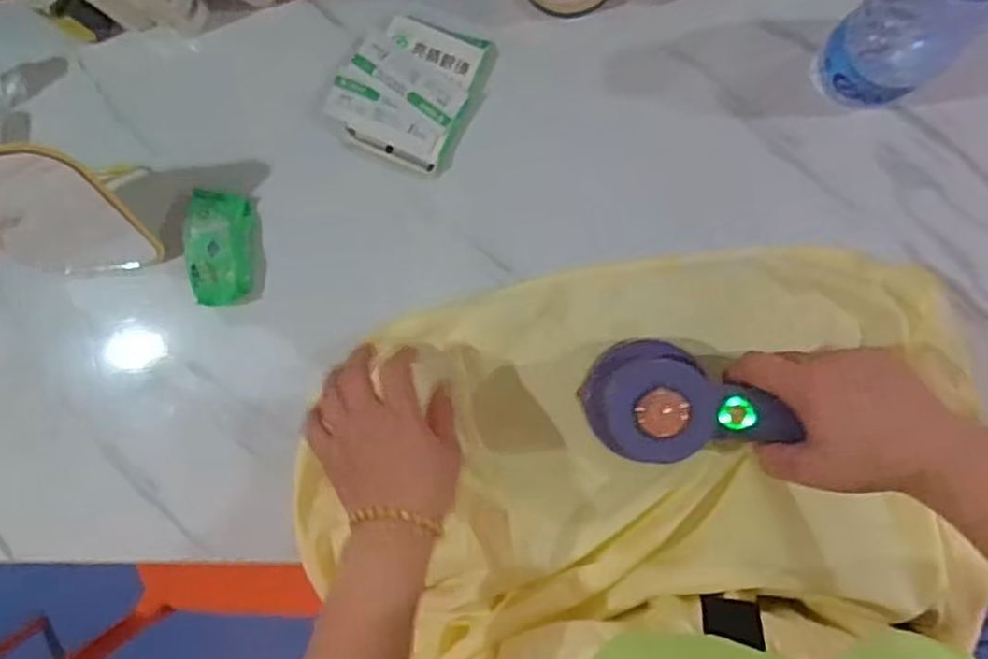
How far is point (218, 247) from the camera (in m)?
0.571
